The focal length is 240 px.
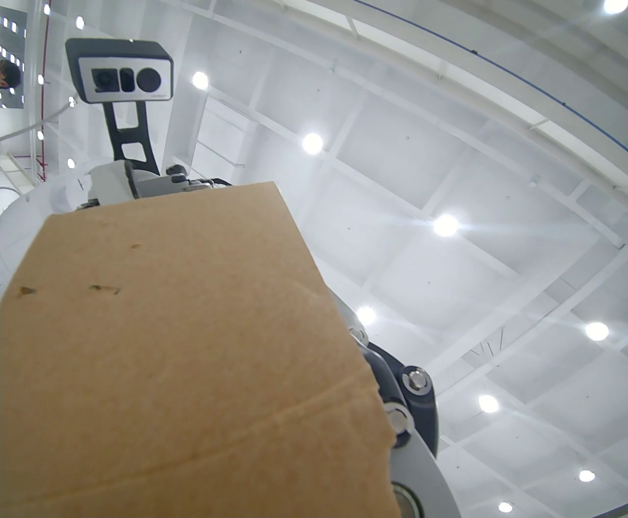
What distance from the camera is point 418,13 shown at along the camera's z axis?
3182mm

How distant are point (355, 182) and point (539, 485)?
8.173m

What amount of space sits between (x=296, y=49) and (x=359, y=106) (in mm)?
1741

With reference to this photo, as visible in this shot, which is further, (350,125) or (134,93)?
(350,125)

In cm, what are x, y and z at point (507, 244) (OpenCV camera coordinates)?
(403.3, -41.6, 451.1)

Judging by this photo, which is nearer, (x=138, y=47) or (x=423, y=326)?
(x=138, y=47)

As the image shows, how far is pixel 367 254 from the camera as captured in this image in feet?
19.292

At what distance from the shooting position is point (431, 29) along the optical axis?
10.476 feet

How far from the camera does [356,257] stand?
602.0 centimetres

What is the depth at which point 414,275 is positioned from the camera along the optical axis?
5553mm

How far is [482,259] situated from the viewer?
4816 mm

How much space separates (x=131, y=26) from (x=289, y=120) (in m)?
3.881

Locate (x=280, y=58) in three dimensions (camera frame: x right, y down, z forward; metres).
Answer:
(-0.562, -4.669, 5.084)

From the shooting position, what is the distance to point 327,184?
228.42 inches

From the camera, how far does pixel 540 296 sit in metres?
4.266

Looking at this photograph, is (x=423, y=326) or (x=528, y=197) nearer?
(x=528, y=197)

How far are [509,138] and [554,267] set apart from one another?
8.162 ft

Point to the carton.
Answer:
(170, 343)
